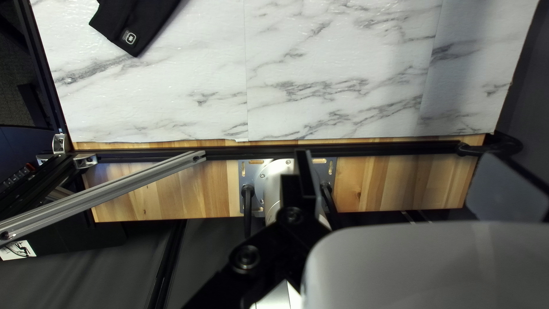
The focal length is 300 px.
Operator: camera to the pale wooden board at column 401, row 189 distance pls
Robot: Around 613 mm.
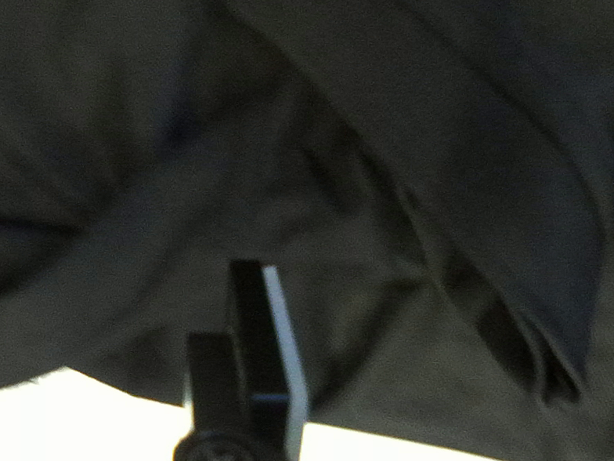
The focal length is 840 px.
Operator: camera to point column 232, row 106 distance pls
Robot: Around 234 mm.
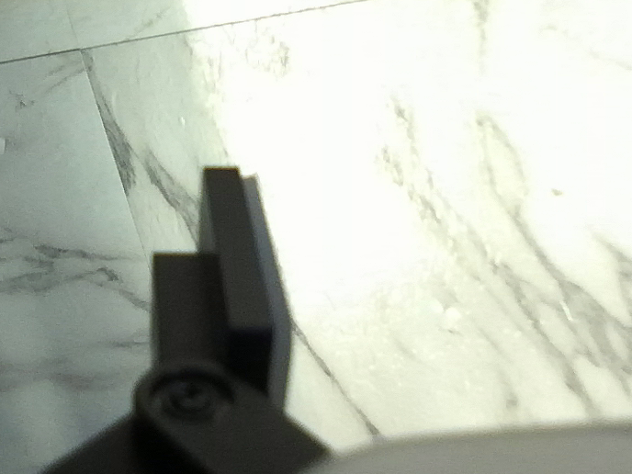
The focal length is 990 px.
Operator: camera to point column 429, row 34 distance pls
Robot: Around 424 mm.
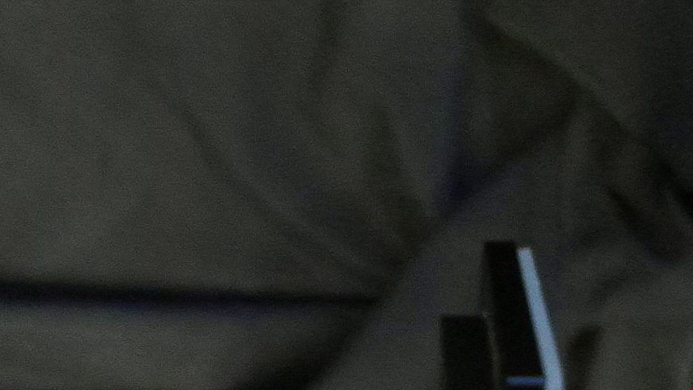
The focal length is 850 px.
Operator: camera to point column 207, row 155 distance pls
Robot: Around 256 mm.
